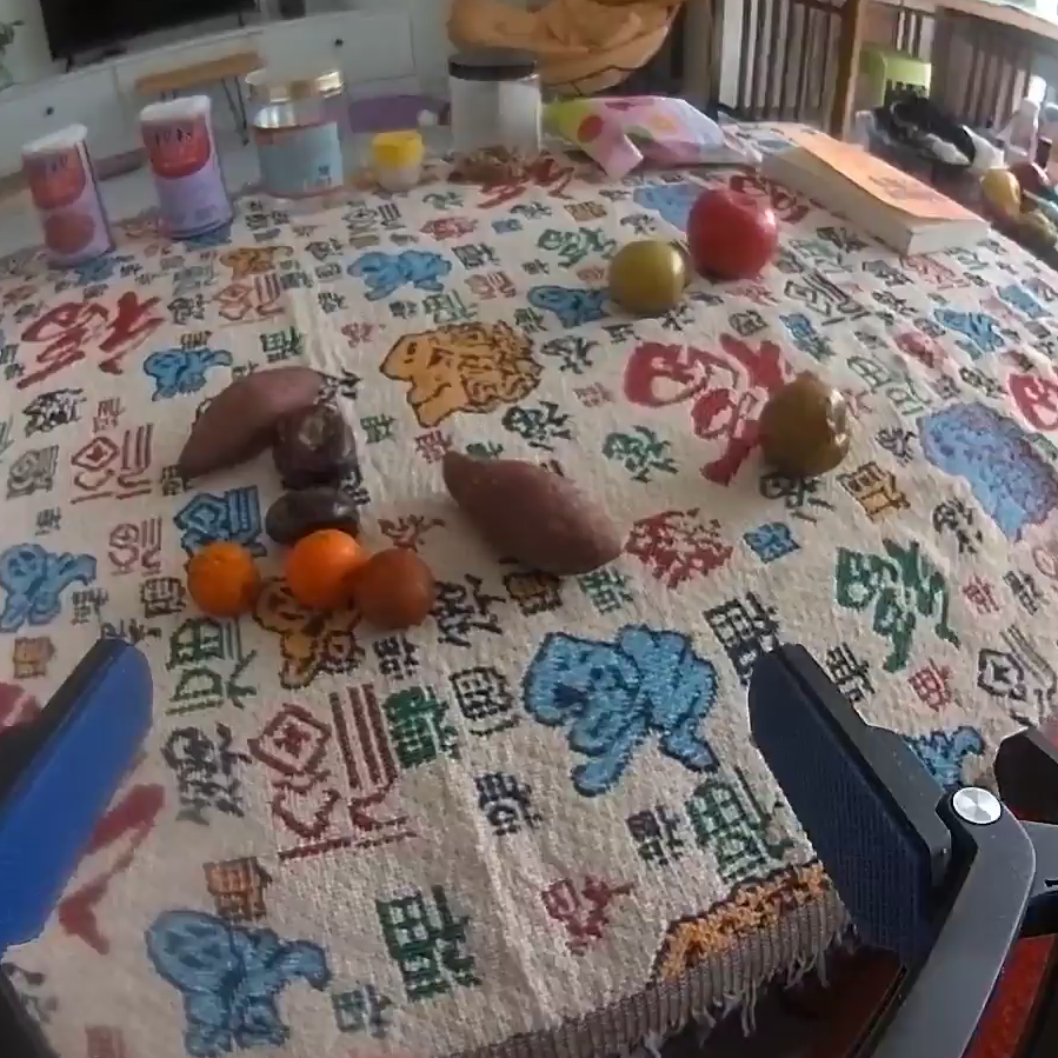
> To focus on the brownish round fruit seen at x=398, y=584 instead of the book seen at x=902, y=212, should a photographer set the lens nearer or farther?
nearer
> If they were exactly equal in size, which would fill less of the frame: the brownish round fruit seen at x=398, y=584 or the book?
the book
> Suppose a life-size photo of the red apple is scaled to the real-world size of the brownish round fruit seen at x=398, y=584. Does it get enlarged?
no
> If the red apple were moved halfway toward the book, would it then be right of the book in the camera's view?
no
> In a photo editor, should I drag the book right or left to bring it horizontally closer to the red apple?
left
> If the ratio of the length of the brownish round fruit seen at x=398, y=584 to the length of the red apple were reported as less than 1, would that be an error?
no
